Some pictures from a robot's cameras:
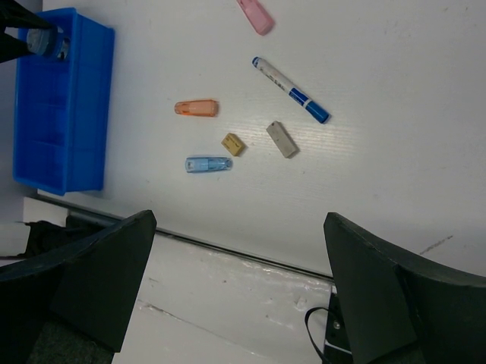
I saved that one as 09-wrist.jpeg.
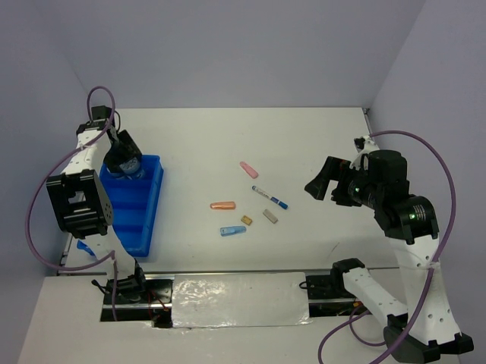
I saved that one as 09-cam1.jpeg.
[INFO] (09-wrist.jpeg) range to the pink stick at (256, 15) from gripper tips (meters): 0.388
